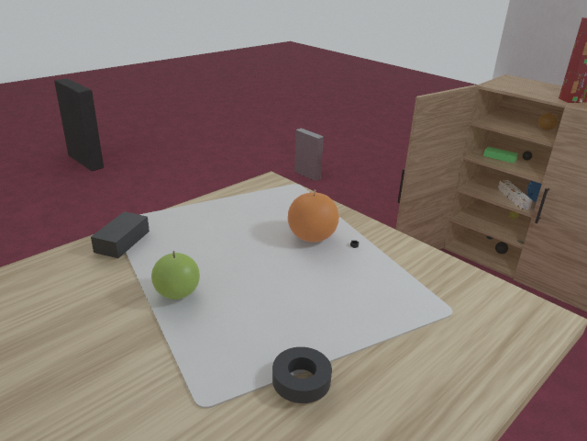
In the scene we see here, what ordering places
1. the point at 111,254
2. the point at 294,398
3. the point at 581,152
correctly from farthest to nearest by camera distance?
the point at 581,152 → the point at 111,254 → the point at 294,398

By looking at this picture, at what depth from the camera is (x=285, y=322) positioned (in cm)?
66.7

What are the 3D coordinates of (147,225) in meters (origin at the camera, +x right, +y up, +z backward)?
(-0.238, -0.008, -0.842)

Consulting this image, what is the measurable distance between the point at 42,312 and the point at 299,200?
39.5 cm

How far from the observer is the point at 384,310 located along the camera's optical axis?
2.283 ft

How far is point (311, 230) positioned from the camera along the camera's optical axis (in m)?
0.80

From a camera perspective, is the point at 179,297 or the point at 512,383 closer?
the point at 512,383

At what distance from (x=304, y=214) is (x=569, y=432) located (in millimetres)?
1272

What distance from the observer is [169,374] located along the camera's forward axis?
1.929ft

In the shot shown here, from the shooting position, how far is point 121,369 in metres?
0.59

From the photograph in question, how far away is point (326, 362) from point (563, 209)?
5.631 ft

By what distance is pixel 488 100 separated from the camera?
7.124ft

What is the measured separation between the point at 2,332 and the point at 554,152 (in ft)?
6.20

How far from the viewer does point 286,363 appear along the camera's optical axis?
57.9 centimetres

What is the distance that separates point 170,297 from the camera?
0.68 metres

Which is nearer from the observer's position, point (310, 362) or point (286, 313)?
point (310, 362)

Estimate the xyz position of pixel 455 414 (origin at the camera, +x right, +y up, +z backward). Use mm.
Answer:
(173, -208, -553)
